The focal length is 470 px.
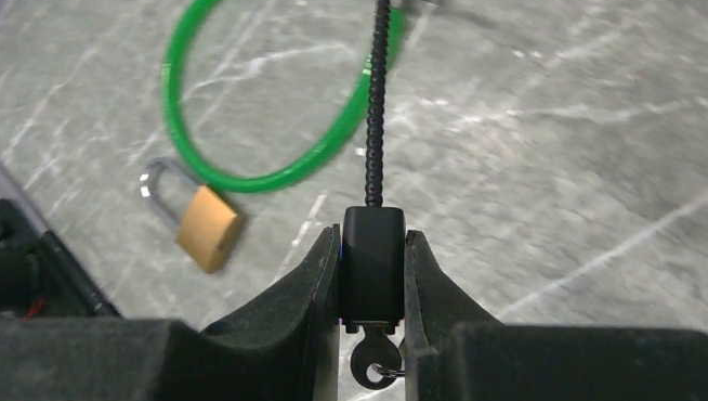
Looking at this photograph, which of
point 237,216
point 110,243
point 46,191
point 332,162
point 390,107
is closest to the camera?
point 390,107

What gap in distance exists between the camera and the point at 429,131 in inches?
11.88

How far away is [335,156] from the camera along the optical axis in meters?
0.34

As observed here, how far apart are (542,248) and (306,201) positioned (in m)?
0.17

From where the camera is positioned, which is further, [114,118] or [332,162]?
[114,118]

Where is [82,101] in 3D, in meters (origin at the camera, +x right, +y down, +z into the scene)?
(-0.272, -0.100, 0.492)

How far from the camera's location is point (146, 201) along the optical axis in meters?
0.43

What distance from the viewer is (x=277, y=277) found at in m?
0.36

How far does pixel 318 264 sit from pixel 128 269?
0.39 m

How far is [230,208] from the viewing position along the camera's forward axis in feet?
1.22

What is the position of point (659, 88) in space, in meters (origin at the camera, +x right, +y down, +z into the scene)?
(0.164, -0.060, 0.234)

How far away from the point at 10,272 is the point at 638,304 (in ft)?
1.76

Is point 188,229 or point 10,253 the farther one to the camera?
point 10,253

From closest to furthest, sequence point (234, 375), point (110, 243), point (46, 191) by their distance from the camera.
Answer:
point (234, 375), point (110, 243), point (46, 191)

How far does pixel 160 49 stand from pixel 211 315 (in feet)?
0.79

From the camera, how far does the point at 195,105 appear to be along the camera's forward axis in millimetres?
411

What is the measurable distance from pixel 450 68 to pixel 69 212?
414mm

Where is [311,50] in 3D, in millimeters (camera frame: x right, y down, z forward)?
(-31, -112, 351)

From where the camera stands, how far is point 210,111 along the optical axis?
40.2cm

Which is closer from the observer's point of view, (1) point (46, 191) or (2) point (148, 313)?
(2) point (148, 313)

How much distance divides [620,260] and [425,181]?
12.3 cm

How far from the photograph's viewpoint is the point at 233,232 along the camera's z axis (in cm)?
37.7

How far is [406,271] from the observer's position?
10.8 centimetres
